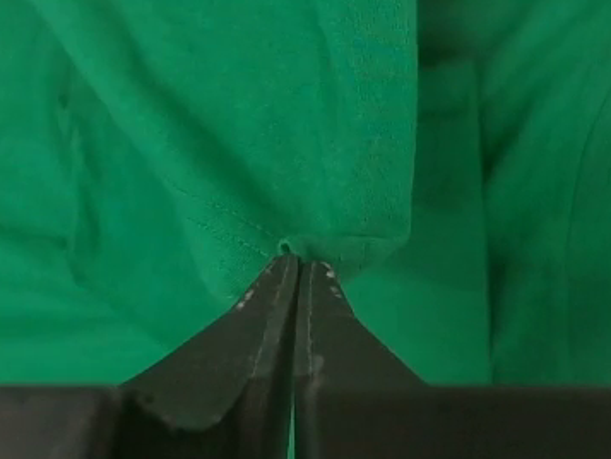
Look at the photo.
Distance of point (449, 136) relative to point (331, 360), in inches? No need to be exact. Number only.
6

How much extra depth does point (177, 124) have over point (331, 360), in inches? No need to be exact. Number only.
6

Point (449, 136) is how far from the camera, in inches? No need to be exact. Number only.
9

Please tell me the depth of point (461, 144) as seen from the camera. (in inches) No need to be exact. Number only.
9

